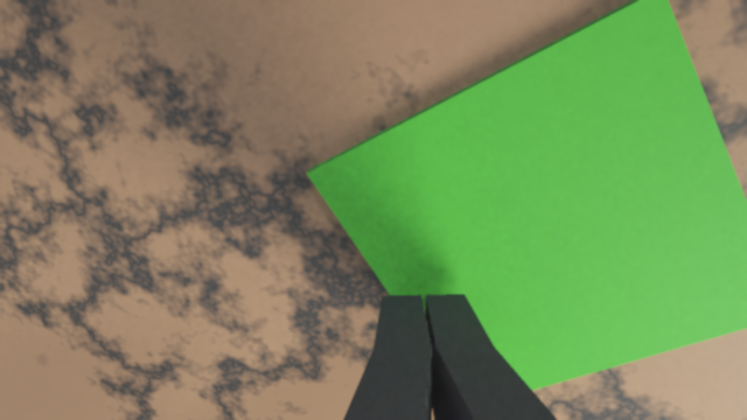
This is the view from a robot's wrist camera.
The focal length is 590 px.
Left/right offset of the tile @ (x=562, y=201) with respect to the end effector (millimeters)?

29 millimeters to the right

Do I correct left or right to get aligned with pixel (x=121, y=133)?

Left

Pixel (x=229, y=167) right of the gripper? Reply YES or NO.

NO

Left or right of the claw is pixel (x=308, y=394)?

Left

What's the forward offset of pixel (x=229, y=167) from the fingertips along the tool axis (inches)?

About 0.3 inches

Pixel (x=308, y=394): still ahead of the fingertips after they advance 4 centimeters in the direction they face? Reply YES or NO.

NO

